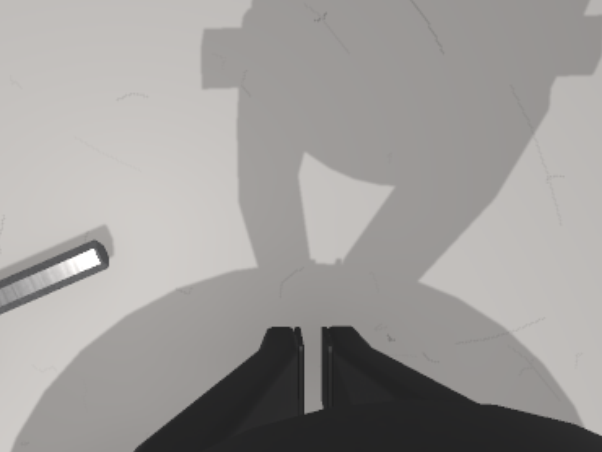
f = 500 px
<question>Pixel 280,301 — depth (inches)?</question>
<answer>Roughly 5.5 inches.</answer>
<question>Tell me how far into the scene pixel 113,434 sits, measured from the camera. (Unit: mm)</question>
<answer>Its depth is about 139 millimeters.</answer>
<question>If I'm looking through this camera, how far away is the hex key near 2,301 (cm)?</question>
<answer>Roughly 12.5 centimeters from the viewpoint.</answer>
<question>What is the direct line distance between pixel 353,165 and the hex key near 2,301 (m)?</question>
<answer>My estimate is 0.099 meters.</answer>
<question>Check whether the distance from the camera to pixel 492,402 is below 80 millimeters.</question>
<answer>No.</answer>
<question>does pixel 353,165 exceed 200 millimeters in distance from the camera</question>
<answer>No.</answer>
